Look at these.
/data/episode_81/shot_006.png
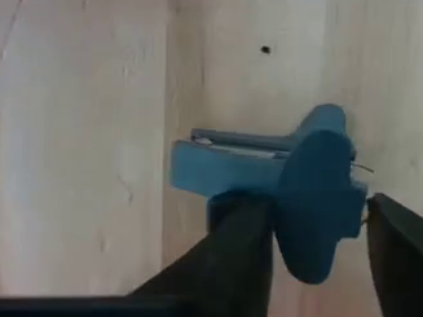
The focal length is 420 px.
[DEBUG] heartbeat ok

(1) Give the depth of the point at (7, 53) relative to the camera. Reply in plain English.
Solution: Close to 11.4 centimeters.
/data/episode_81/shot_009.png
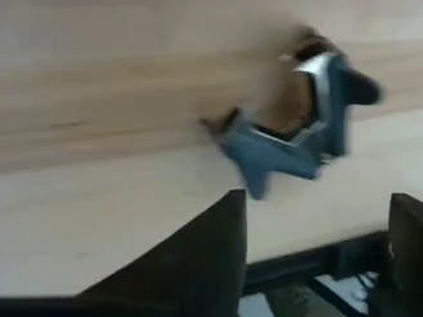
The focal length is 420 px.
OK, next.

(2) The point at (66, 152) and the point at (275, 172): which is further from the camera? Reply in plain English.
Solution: It's the point at (275, 172).
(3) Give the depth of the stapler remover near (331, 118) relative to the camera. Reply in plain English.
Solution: 14.5 centimeters or so.
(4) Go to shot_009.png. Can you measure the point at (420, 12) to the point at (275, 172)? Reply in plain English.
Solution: Roughly 8.2 centimeters in a straight line.
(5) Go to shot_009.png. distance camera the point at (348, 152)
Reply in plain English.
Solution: Looks like 16.9 centimeters.
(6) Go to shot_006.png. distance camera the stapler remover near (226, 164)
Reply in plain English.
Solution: It's roughly 10.4 centimeters from the lens.
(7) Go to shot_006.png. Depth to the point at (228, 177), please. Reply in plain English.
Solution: I'd estimate 10.4 centimeters.
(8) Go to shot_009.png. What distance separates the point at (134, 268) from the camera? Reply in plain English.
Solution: Approximately 7.0 centimeters.
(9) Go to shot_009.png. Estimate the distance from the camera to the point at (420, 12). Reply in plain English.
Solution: Maybe 14.0 centimeters.
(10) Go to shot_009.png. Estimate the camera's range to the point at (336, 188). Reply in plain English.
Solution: Around 17.9 centimeters.
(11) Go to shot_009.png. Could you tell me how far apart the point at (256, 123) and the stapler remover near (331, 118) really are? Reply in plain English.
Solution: Estimated: 2.7 centimeters.
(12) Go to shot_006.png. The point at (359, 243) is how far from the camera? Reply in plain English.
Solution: 13.7 centimeters or so.
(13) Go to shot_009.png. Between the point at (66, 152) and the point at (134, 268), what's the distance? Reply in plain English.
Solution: That's roughly 8.4 centimeters.
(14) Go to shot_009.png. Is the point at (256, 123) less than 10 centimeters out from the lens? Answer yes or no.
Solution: No.
